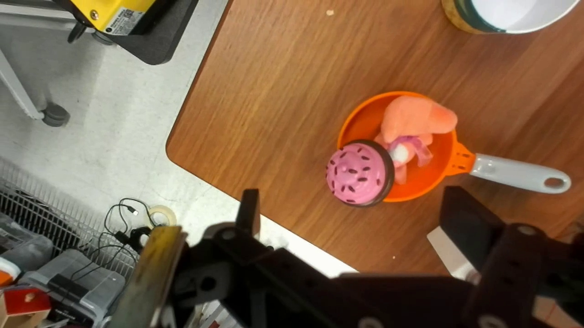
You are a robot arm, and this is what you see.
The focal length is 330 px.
Width-wise, the pink ball comes in at two inches.
Comparing the coral-red plush with the orange bowl, the nearer to the camera is the coral-red plush.
Along the camera's viewing axis, the pale handle is nine inches out.
